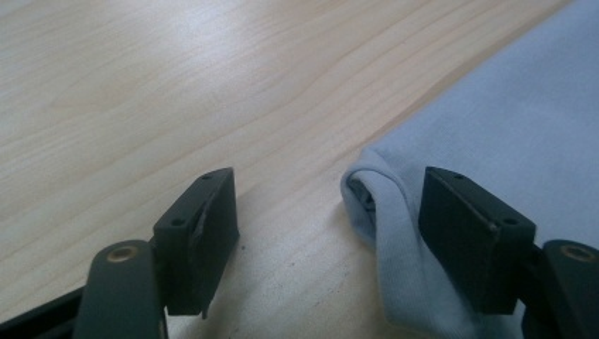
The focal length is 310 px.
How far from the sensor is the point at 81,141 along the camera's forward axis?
0.12m

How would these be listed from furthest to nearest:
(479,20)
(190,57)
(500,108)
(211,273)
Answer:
(479,20)
(190,57)
(500,108)
(211,273)

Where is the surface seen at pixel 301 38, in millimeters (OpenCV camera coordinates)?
(1, -66, 154)

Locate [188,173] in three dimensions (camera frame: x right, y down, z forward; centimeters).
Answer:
(-4.2, 0.1, 11.5)

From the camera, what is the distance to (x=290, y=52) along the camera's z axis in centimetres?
14.8

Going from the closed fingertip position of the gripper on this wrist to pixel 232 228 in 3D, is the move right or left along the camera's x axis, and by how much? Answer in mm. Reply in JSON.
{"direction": "left", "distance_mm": 31}

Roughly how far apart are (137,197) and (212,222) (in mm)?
53

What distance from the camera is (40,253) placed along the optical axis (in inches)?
3.91

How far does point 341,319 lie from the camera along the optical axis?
93 mm

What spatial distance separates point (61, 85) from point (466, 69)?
0.19 m

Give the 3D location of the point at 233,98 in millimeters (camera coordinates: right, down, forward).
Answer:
(-29, -31, 133)

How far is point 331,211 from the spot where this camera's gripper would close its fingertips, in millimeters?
9

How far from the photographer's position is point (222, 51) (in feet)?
0.48

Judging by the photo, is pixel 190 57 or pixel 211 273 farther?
pixel 190 57

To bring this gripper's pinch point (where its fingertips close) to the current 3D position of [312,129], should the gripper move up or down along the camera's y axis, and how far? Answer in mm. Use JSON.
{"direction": "up", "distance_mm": 24}

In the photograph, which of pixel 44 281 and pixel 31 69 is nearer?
pixel 44 281

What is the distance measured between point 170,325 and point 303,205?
55mm

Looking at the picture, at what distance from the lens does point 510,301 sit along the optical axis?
6.8 cm

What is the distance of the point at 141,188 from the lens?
0.11 meters

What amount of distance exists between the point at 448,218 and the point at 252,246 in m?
0.06

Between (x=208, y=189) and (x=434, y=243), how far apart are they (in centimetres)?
6.4

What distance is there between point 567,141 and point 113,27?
8.14 inches

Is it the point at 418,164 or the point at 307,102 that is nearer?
the point at 418,164

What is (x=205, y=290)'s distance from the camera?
2.73 inches

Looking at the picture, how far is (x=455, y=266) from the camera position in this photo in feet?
0.26

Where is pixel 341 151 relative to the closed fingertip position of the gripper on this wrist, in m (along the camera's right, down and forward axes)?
(0.007, -0.015, 0.009)

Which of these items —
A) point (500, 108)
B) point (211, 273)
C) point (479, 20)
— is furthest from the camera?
point (479, 20)
